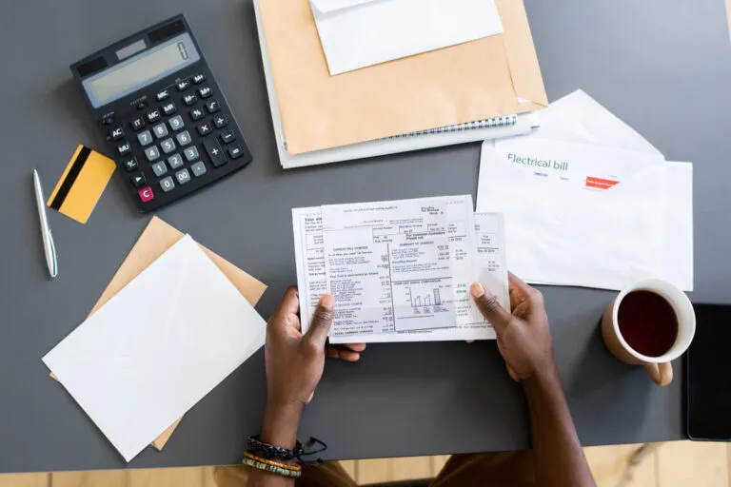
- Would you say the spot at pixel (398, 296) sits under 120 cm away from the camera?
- Yes
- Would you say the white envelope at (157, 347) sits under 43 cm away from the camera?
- No
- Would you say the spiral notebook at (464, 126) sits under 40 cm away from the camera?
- No
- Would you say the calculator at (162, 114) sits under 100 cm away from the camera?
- Yes
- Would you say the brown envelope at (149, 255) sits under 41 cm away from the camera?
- No
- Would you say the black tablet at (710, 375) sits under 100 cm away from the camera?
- Yes
